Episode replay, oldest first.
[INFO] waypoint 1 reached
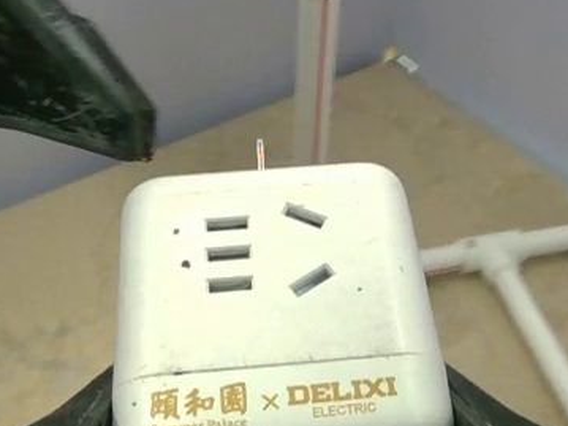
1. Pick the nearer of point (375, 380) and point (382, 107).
point (375, 380)
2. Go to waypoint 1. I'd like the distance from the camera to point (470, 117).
85.9 centimeters
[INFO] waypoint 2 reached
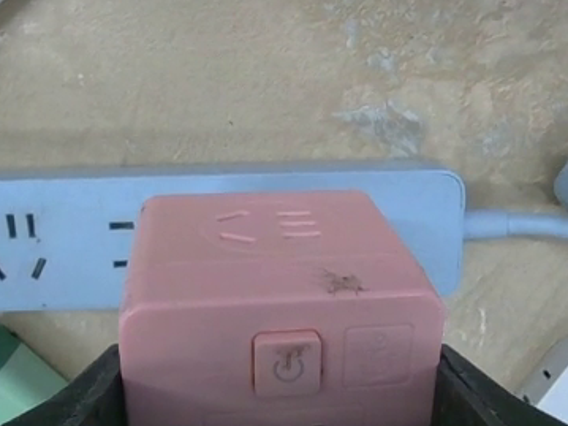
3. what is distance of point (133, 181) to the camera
21.5 centimeters
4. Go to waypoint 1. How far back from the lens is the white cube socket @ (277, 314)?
11.2 centimeters
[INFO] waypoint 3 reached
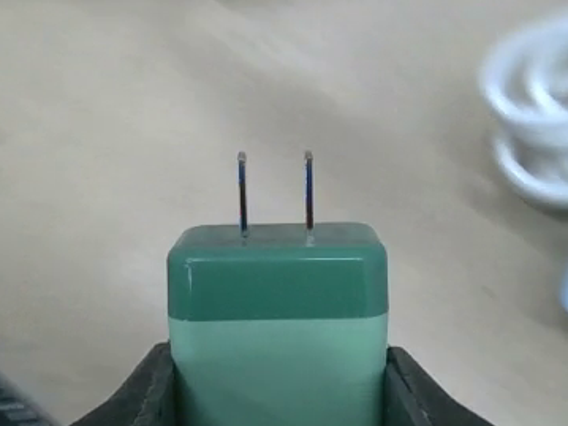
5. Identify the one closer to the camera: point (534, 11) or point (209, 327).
point (209, 327)
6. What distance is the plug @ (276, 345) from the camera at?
12.6 centimeters
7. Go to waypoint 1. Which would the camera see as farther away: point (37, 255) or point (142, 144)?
point (37, 255)
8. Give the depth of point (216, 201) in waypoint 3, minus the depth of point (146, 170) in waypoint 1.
-48.6 centimeters
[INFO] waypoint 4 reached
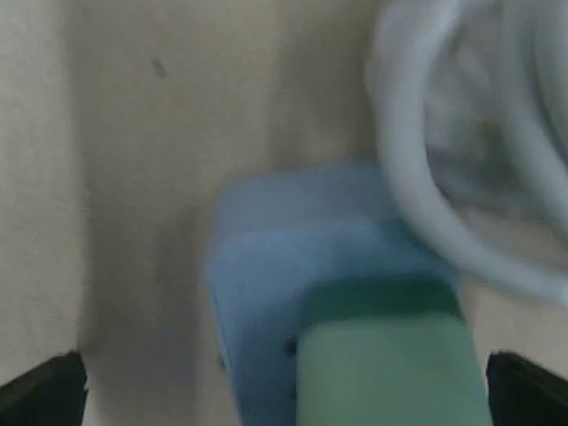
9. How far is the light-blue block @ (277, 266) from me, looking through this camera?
11.6 centimeters
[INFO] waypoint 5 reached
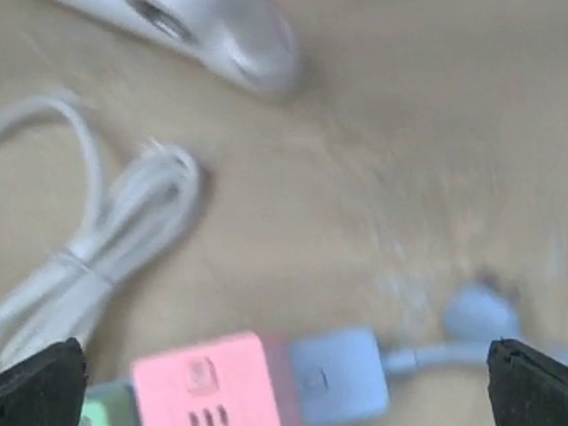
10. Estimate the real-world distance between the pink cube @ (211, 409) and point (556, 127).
23.1 centimeters
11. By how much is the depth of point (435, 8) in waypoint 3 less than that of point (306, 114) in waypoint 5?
11.8 centimeters
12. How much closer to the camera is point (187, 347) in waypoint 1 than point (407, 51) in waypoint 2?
12.3 centimeters
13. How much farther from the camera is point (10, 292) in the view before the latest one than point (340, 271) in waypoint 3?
2.4 centimeters
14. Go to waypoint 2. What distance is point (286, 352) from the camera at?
11.8 centimeters
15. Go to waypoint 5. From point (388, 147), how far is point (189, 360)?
16.4 centimeters
